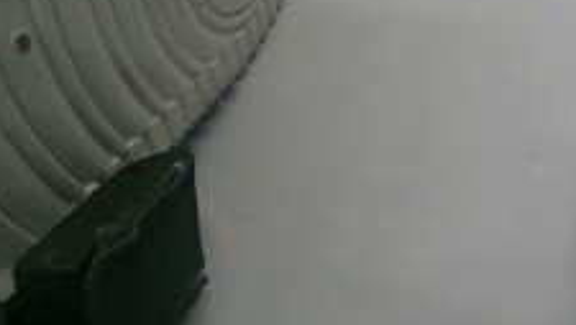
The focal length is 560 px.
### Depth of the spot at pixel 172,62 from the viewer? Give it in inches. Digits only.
3.9

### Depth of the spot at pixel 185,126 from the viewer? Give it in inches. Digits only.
4.2

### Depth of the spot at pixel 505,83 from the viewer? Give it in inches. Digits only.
4.6

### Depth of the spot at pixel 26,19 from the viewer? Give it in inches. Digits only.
2.8

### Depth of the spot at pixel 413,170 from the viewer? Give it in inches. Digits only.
4.4

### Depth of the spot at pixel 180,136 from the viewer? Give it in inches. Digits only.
4.2

